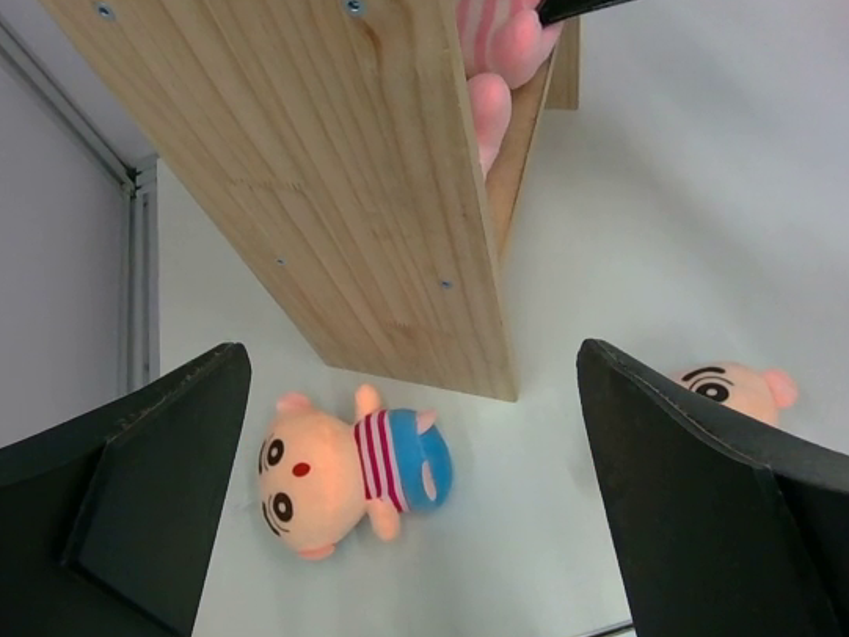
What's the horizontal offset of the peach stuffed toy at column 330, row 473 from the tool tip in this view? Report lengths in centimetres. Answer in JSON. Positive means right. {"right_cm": -6.3}
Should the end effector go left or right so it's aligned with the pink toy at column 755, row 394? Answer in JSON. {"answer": "right"}
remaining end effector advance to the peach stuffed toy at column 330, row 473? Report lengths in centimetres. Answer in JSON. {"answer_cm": 11.5}
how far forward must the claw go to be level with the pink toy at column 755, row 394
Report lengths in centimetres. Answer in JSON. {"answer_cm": 14.6}
